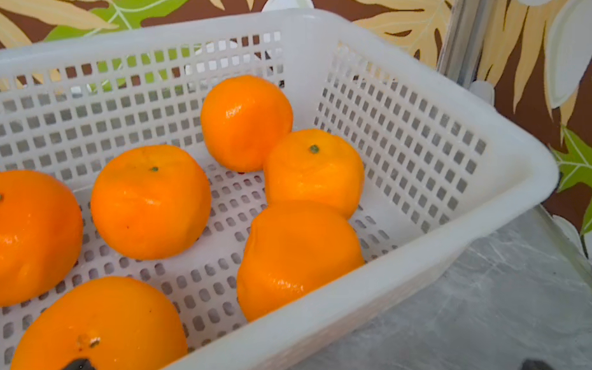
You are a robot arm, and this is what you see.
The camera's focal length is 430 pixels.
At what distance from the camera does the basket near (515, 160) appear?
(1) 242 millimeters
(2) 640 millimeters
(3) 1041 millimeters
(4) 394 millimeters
1
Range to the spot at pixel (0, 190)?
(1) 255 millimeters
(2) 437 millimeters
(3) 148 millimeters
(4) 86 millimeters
1
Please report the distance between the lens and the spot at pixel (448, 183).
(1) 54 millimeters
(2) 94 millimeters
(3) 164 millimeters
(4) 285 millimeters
4
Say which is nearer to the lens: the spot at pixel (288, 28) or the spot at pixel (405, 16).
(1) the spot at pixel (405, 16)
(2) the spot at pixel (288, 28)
2
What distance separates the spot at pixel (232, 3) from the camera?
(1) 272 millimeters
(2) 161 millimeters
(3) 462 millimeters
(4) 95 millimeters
3
